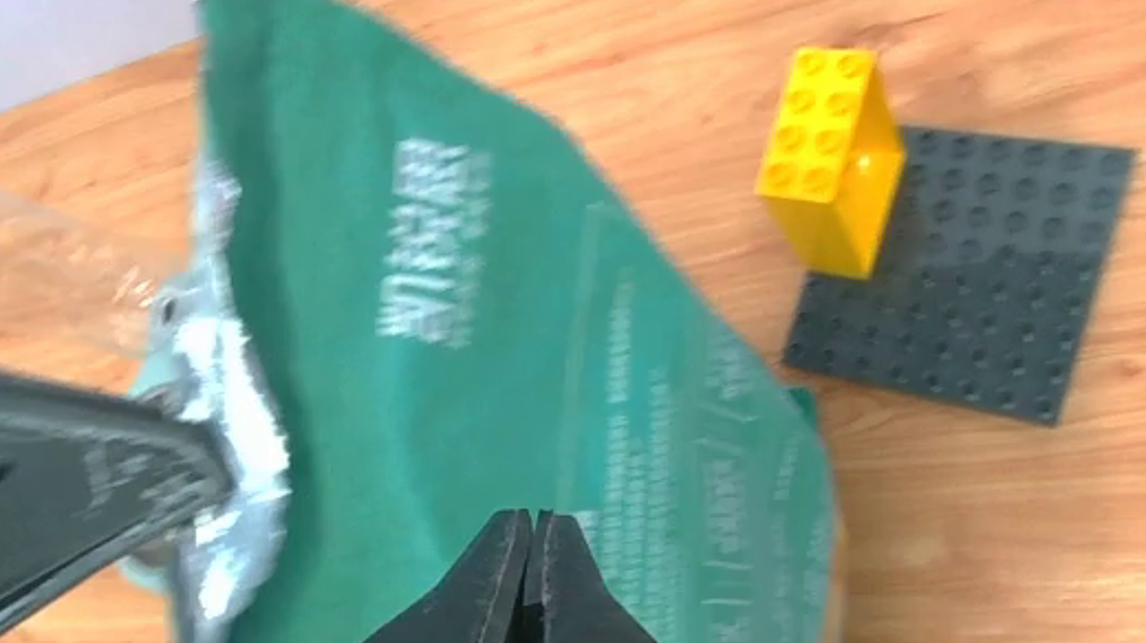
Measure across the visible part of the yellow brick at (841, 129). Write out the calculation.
Real span ≈ 10.0 cm
Opposite edges: (805, 264), (864, 49)
Span in the image = √((864 - 805)² + (264 - 49)²) = 223 px
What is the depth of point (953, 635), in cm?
42.3
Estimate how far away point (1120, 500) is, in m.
0.402
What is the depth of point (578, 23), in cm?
56.5
